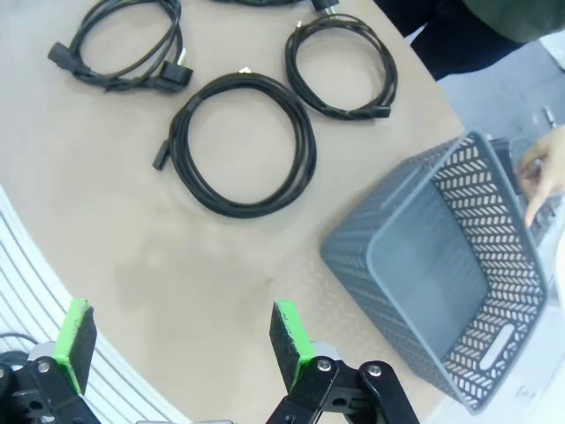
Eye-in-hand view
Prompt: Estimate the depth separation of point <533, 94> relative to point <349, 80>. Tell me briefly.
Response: Seen from the camera, point <533, 94> lies further off than point <349, 80> by about 1.224 meters.

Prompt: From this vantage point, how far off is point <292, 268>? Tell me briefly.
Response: From the lens, point <292, 268> is about 0.371 meters away.

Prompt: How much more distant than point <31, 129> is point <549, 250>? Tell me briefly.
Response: From the camera, point <549, 250> is more distant than point <31, 129> by 0.968 meters.

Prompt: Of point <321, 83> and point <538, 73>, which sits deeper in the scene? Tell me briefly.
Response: From the camera's viewpoint, the farther of point <321, 83> and point <538, 73> is point <538, 73>.

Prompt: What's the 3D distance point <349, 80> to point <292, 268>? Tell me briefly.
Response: Between point <349, 80> and point <292, 268>, the distance is 0.257 meters.

